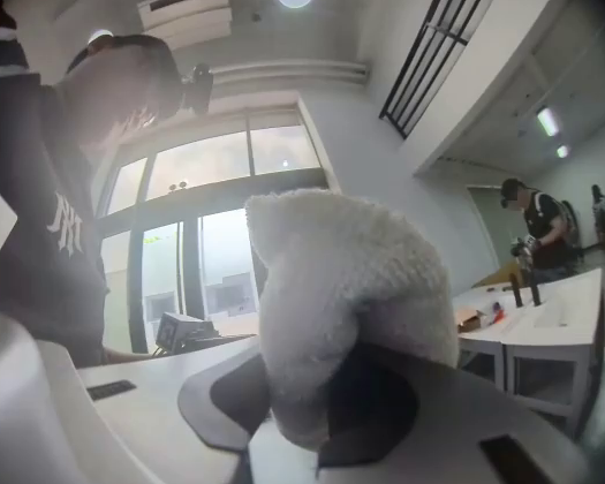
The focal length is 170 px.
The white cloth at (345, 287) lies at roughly 6 cm from the camera.
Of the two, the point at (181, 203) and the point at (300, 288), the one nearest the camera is the point at (300, 288).
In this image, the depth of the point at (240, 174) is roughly 223 cm.
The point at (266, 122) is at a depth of 271 cm.
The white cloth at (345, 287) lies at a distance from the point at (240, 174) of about 251 cm.
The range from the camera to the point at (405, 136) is 227 cm.
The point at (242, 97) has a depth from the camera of 257 cm.
